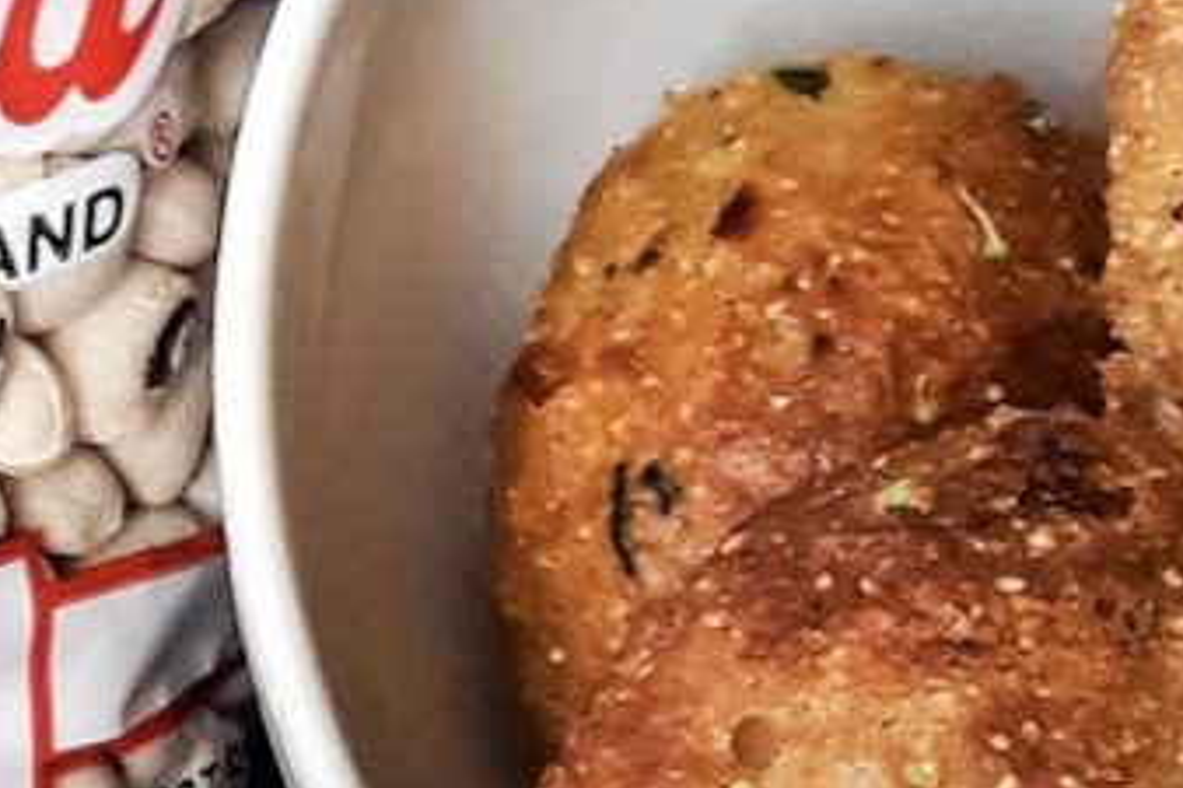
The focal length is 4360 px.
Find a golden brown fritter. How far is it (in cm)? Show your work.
Position in the image: (775, 330)
Edges: (502, 555), (1034, 113)
Span in the image = sqrt((1034 - 502)^2 + (555 - 113)^2) = 692 px
Actual span: about 4.4 cm
Distance = focal length * actual span / span in the image = 4360 * 4.4 / 692 = 27.7 cm
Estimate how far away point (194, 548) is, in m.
0.305
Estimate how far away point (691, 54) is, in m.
0.302
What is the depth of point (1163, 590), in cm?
24.8
